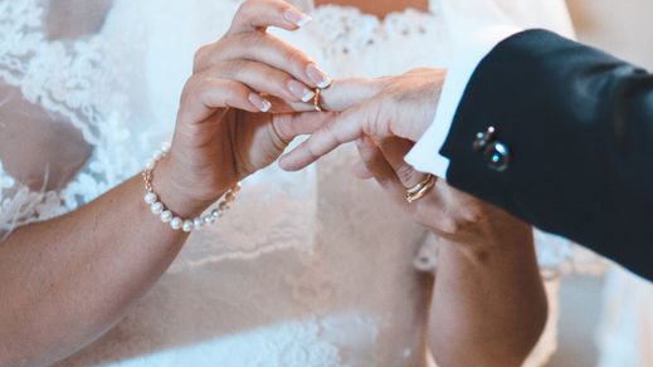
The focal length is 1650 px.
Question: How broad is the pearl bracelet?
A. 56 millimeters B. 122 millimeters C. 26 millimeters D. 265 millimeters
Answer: A.

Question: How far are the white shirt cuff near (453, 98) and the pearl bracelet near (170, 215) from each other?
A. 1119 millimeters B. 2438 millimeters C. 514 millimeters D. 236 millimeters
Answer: D.

